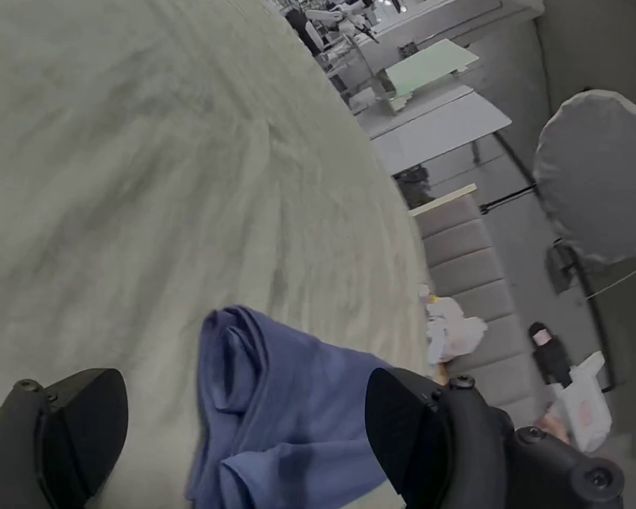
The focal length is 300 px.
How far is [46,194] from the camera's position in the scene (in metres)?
0.068

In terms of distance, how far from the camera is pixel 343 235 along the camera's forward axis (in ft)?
1.152

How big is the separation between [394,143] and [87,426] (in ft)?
12.057

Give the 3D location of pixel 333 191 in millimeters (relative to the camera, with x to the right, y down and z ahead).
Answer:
(21, -79, 374)

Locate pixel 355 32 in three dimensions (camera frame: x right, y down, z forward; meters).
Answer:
(0.691, -2.997, 3.358)

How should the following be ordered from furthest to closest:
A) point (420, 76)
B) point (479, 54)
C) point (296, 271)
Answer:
point (479, 54)
point (420, 76)
point (296, 271)

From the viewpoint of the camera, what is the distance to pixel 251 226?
0.183 m

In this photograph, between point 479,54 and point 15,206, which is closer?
point 15,206

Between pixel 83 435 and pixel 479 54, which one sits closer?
pixel 83 435

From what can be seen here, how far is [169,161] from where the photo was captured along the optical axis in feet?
0.430

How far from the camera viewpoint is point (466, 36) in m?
4.491

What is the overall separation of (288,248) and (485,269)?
1.222m

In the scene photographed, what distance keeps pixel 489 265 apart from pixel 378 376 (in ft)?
4.248

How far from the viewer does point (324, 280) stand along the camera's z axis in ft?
0.861

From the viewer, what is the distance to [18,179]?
0.059m

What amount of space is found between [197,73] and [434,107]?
3877mm

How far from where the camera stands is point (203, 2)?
0.237 meters

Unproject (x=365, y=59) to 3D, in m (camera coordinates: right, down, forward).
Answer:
(0.822, -2.758, 3.704)

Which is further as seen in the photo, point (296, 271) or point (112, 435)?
point (296, 271)

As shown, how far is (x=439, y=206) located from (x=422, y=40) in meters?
5.146

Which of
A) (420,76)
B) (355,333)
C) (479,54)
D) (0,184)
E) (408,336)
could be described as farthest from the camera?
(479,54)

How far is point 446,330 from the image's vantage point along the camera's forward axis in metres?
0.996

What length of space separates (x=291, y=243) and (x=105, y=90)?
16.2cm
